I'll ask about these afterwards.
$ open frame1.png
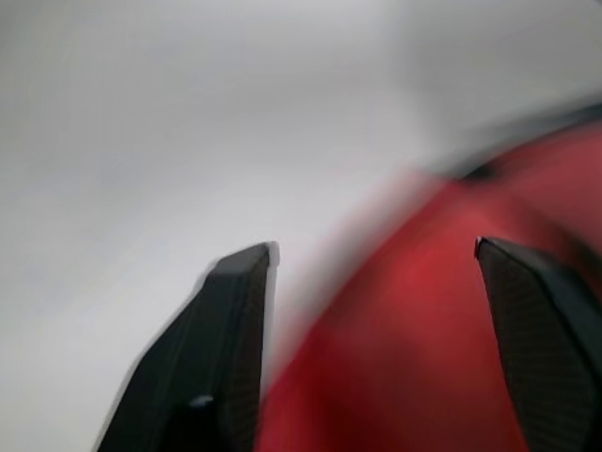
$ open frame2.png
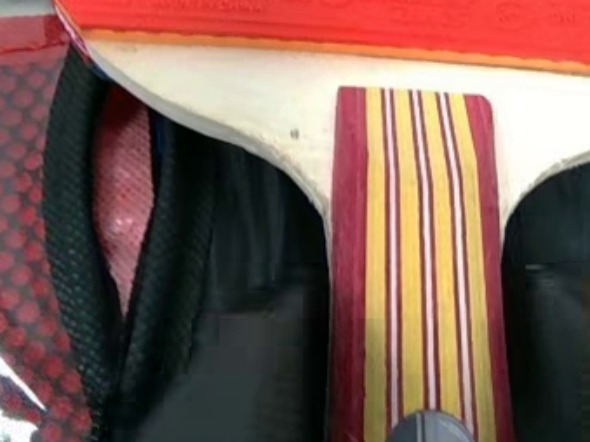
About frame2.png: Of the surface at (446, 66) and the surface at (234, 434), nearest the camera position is the surface at (234, 434).
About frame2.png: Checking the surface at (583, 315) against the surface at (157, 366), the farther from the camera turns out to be the surface at (157, 366).
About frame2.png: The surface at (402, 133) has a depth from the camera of 10.0cm.
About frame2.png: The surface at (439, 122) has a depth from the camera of 10.1cm.
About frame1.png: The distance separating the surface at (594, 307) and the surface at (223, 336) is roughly 5.4cm.
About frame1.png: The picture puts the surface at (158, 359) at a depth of 7.0cm.
